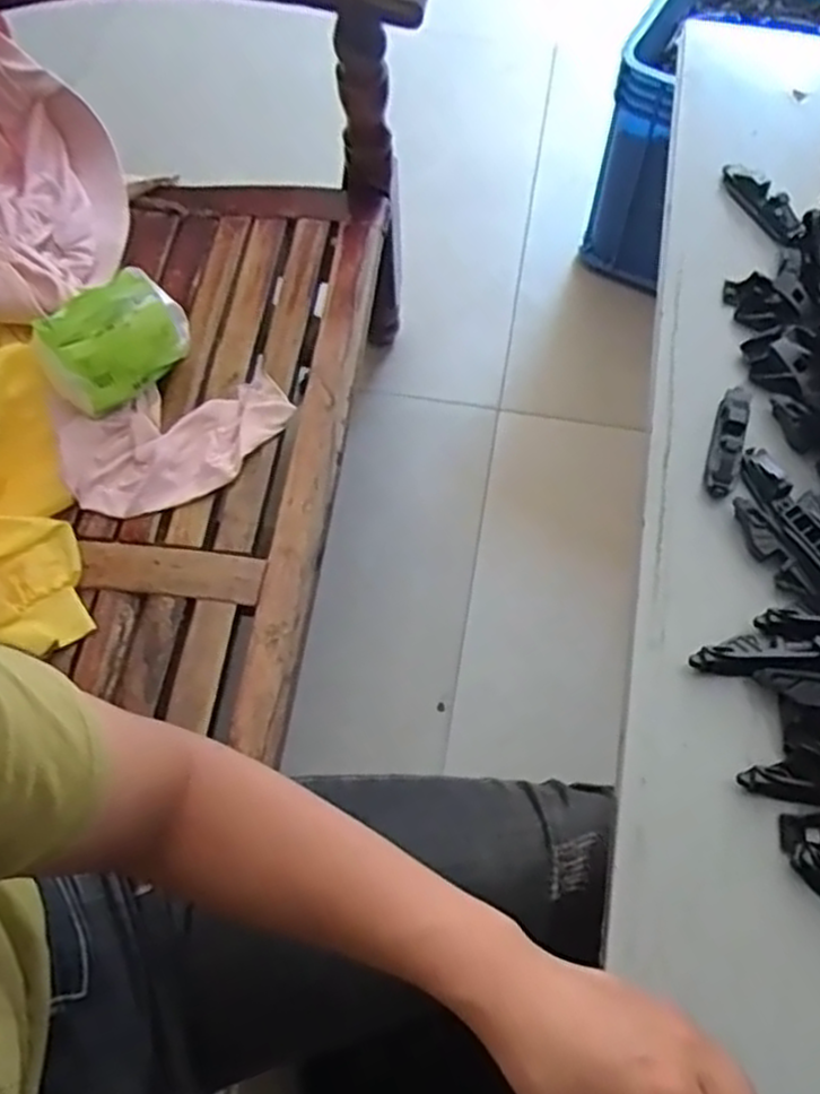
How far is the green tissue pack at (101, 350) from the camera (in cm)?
80.5
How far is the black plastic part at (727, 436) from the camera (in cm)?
51.3
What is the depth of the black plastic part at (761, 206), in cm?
58.1
